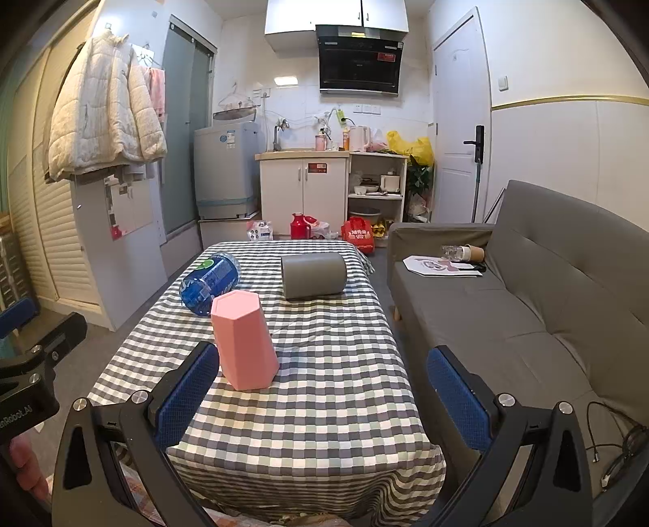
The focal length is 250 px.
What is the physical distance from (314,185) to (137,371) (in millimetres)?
1860

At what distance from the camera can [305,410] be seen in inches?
8.61

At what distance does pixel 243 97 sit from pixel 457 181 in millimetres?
2073

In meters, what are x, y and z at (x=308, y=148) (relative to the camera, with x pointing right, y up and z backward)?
(-0.147, 1.152, -2.119)

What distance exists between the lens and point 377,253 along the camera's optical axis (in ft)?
6.468

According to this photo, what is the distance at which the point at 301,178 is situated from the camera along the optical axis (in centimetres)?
188.1

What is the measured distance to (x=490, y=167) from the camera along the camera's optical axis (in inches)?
44.68

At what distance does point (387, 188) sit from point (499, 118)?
3.880 feet

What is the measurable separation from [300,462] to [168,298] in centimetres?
36.3

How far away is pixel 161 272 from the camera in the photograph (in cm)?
144.8

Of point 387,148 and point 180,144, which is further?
point 387,148

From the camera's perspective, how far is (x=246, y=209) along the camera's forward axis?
192.4 cm

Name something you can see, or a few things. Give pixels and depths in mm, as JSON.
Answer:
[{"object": "pink hexagonal cup", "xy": [243, 339], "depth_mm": 217}, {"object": "grey cup", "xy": [314, 275], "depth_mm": 388}, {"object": "grey sofa", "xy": [527, 308], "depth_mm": 702}, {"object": "blue cup", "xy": [209, 282], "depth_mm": 345}, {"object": "table", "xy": [325, 405], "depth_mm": 226}]

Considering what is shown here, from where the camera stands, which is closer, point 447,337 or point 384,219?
point 447,337

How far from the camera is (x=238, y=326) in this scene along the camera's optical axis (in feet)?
0.687

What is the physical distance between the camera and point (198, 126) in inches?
69.58

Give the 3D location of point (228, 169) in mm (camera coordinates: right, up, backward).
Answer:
(-755, 814, -1764)

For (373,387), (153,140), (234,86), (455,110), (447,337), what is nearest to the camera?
(373,387)
